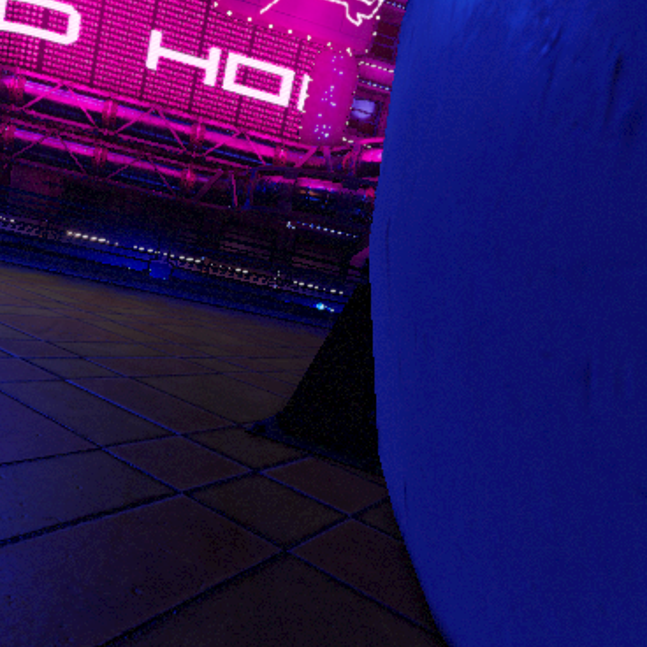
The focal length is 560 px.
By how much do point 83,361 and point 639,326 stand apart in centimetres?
330

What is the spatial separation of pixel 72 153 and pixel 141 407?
3284cm

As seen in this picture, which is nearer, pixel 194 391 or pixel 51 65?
pixel 194 391

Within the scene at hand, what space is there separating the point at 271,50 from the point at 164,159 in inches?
368

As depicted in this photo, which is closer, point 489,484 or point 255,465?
point 489,484

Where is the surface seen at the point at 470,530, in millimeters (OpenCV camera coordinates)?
(282, 409, 1109)

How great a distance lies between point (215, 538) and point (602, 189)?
1353 millimetres

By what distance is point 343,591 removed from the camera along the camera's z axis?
4.94 ft

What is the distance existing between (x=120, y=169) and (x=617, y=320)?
3419cm

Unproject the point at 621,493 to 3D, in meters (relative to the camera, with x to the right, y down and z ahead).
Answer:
(0.36, 0.21, 0.71)

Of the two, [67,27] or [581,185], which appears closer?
[581,185]

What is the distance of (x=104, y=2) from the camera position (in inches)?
1267

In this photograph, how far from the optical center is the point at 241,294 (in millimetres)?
13438

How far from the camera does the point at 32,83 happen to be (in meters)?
30.7

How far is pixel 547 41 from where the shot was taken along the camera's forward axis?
885mm

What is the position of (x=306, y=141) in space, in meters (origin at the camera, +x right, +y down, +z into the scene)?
(-1.25, -11.06, 36.04)

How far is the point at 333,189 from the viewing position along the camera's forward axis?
1064 inches

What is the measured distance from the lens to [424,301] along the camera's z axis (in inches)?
49.4

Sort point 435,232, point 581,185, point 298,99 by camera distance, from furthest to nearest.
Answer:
point 298,99
point 435,232
point 581,185

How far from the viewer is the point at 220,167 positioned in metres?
35.6

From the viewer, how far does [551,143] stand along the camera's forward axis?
84 cm

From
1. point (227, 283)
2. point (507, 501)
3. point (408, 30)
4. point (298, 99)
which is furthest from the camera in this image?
point (298, 99)

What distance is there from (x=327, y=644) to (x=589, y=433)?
0.85 meters
